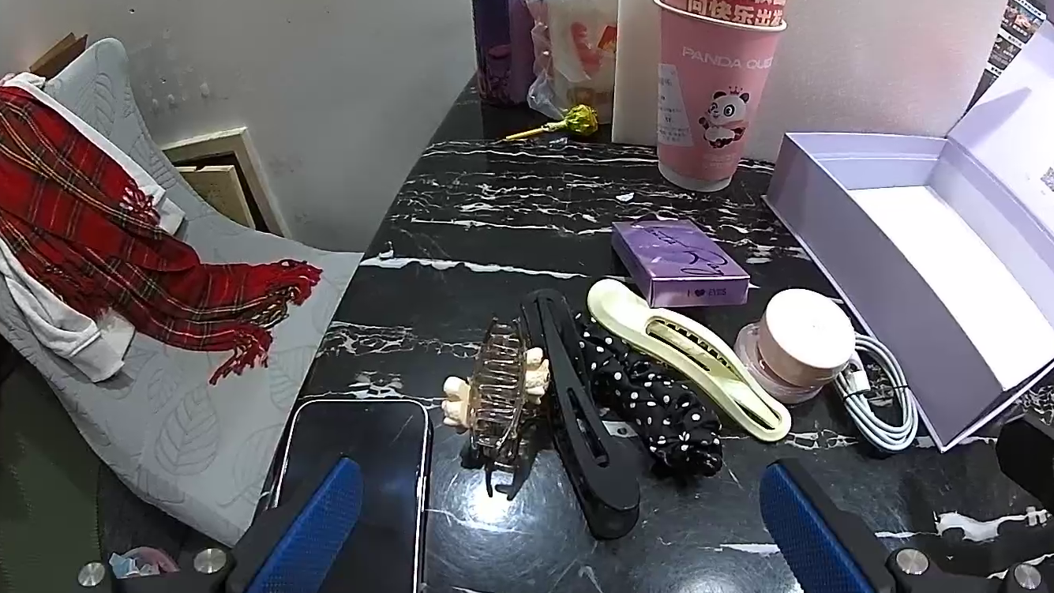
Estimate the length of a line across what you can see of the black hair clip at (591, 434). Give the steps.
Physical size ≈ 11.3 cm
Opposite edges: (534, 294), (630, 531)
Size in pixels = √((630 - 534)² + (531 - 294)²) = 256 px
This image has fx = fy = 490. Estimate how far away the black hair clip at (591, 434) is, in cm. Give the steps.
Distance = focal length · physical size / size in pixels = 490 · 11.3 / 256 = 21.6 cm
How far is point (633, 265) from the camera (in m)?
0.244
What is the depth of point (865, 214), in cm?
23.5
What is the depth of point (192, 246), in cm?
60.6
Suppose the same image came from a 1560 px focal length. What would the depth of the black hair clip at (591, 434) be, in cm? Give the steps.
Distance = focal length · physical size / size in pixels = 1560 · 11.3 / 256 = 68.9 cm
